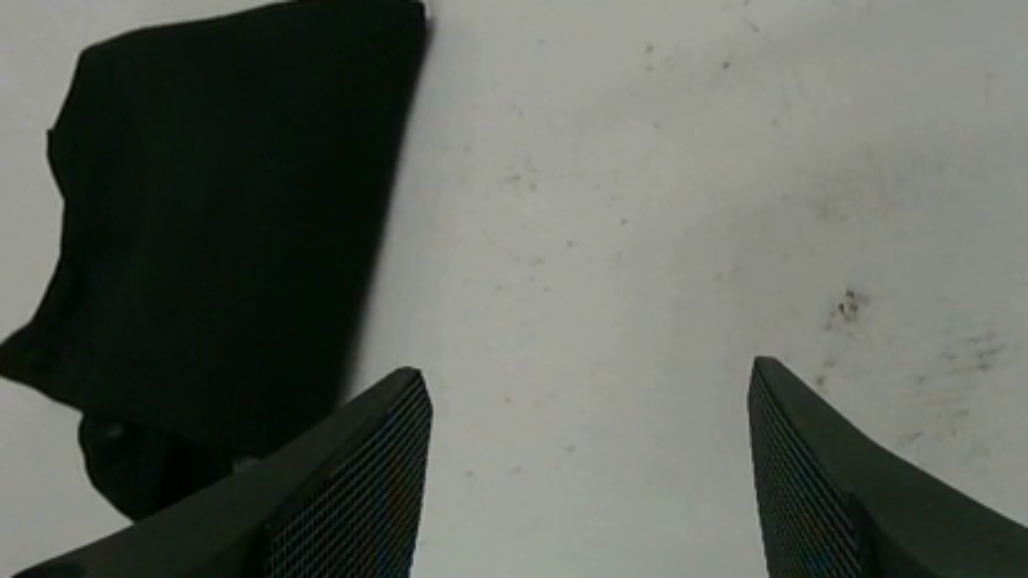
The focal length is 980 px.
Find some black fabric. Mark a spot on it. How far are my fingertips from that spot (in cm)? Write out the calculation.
Where the fingertips would meet: pixel (586, 385), depth ~ 14.9 cm
Black fabric: pixel (225, 148), depth ~ 36.1 cm
Ahead = object depth - fingertip depth = 36.1 - 14.9 = 21.2 cm
Right of the fingertips ~ -14.1 cm
Down from the fingertips ~ -6.0 cm
Distance = sqrt(ahead**2 + right**2 + down**2) = sqrt(21.2**2 + (-14.1)**2 + (-6.0)**2) = 26.2 cm
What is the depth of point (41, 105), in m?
0.52
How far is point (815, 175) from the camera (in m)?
0.24
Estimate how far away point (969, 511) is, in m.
0.09
